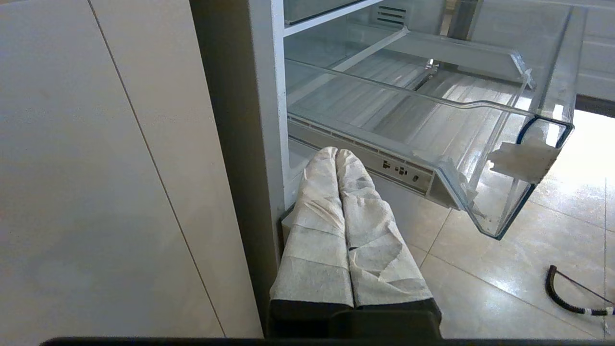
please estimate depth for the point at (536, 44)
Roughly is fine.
Approximately 58 centimeters.

